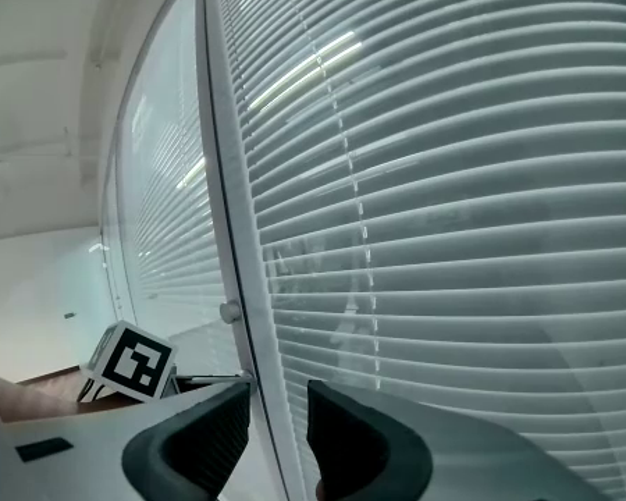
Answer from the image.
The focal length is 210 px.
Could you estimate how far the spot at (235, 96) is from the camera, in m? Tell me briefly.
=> Relative to the camera, the spot at (235, 96) sits at a depth of 0.277 meters.
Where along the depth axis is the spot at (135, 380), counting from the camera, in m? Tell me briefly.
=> The depth of the spot at (135, 380) is 0.122 meters.
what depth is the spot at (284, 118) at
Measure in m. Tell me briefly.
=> In this image, the depth of the spot at (284, 118) is roughly 0.240 meters.
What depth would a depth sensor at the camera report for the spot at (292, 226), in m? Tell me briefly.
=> In camera coordinates, the spot at (292, 226) has a depth of 0.252 meters.
